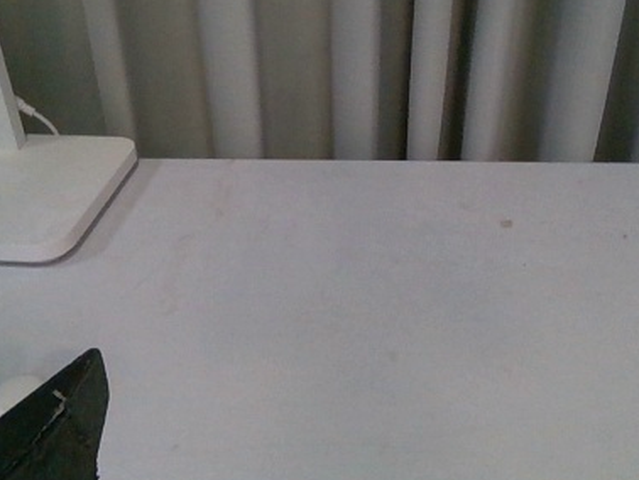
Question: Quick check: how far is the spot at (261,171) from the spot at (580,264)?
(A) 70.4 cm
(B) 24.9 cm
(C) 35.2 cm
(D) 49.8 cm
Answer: (B)

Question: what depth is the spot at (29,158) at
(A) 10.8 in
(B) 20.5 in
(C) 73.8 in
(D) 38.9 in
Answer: (B)

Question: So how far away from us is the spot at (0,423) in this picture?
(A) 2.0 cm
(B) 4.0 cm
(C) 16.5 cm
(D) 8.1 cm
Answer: (D)

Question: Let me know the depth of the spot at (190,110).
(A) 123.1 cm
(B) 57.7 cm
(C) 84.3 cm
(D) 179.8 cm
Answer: (B)

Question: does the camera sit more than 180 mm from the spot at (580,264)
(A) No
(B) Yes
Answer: (B)

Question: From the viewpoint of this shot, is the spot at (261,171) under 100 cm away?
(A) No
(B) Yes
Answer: (B)

